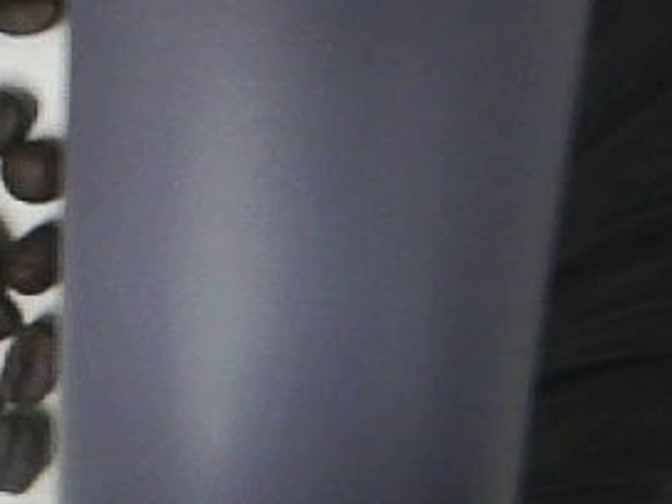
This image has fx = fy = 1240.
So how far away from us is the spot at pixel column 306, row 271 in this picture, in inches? Roughly 3.0 inches.
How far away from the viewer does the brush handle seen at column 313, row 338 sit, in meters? Roughly 0.077 meters.
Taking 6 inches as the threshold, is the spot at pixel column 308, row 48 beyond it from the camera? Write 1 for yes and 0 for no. 0
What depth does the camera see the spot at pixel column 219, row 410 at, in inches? Roughly 3.1 inches.
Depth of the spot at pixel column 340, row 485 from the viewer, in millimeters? Roughly 80 millimeters.
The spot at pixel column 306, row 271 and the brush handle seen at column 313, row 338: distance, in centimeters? Roughly 0.4 centimeters.
